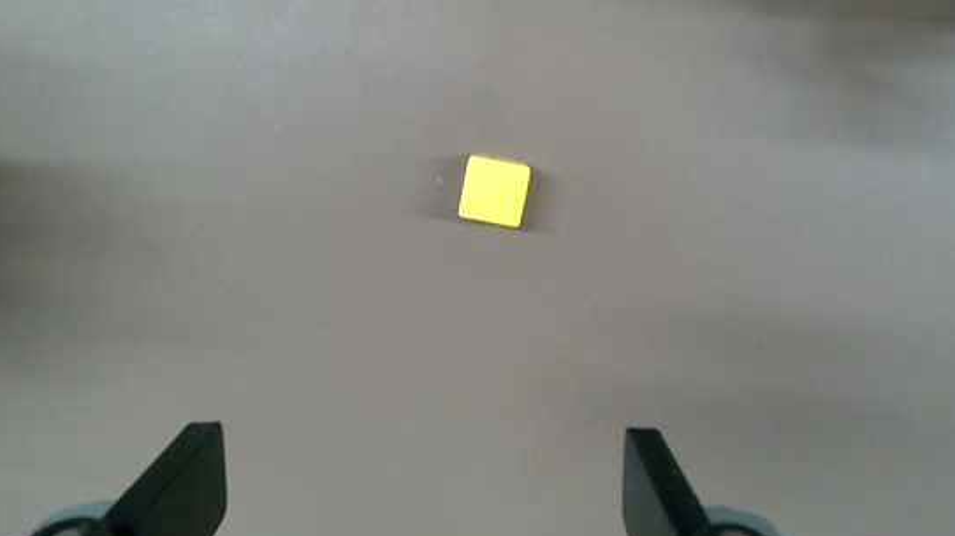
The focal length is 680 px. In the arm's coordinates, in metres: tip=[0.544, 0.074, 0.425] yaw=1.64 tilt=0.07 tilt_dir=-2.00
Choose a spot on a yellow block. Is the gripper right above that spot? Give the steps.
Yellow block: at (496, 181)
Spot straight below the gripper: (491, 225)
Gap right in the picture ≈ 0.007 m
Gap up in the picture ≈ 0.041 m
Picture right, in the arm's axes = (cos(yaw), sin(yaw)) = (cos(1.64), sin(1.64)) = (-0.069, 0.998)
Picture up, in the arm's axes = (-sin(yaw), cos(yaw)) = (-0.998, -0.069)
Move = gap right × picture right + gap up × picture up = 0.007 × (-0.069, 0.998) + 0.041 × (-0.998, -0.069) = (-0.041, 0.004) m
Goal = tip + move = (0.544, 0.074) + (-0.041, 0.004) = (0.503, 0.078) m
Distance to move = √((-0.041)² + 0.004²) = 0.041 m
Lined up (within 0.02 m)? 0.041 ≥ 0.02, so no
